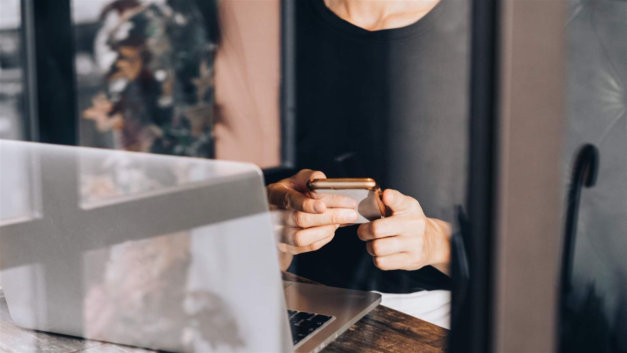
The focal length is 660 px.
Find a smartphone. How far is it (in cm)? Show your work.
Pixel: (355, 192)
Edge pixels: (309, 179), (385, 207)
Size in the image = sqrt((385 - 309)**2 + (207 - 179)**2) = 81 px
Real size ~ 9.5 cm
Distance = focal length * real size / size in the image = 660 * 9.5 / 81 = 77.4 cm
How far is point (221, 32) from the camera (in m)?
0.864
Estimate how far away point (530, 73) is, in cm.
64.9
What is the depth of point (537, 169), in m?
0.658
